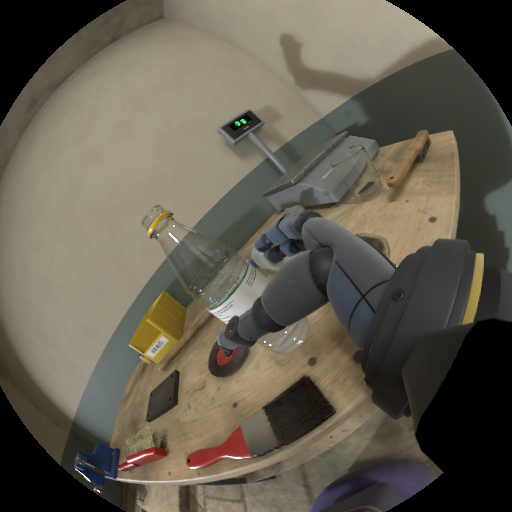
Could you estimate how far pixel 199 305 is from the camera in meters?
0.572

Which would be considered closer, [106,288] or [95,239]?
[95,239]

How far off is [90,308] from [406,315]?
1014mm

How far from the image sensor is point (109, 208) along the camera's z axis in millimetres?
516

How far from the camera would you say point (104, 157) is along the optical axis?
0.458 metres

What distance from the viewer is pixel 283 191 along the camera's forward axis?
486mm

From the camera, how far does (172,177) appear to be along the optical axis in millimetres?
578

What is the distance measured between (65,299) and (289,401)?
42.78 inches

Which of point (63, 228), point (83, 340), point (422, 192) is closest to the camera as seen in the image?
point (422, 192)

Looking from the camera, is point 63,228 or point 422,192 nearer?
point 422,192

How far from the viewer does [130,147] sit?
0.491 metres

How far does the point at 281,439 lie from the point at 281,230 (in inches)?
7.52

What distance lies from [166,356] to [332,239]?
51.5 cm

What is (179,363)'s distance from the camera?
35.6 centimetres

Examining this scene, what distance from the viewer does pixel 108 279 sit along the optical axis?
1.833 ft

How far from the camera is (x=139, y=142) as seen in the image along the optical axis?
50.0 centimetres

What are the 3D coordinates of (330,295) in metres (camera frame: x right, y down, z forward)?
(0.029, 0.015, 0.061)

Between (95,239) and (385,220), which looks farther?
(95,239)

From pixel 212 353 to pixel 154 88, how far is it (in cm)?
107.9

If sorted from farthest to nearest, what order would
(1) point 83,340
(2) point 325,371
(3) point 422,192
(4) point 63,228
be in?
(1) point 83,340, (4) point 63,228, (3) point 422,192, (2) point 325,371

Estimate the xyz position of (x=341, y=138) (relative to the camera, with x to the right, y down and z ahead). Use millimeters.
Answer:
(269, -370, 409)

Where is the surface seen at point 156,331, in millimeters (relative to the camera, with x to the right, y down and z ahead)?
(-398, 302, 566)

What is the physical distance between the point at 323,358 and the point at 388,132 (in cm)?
93.3
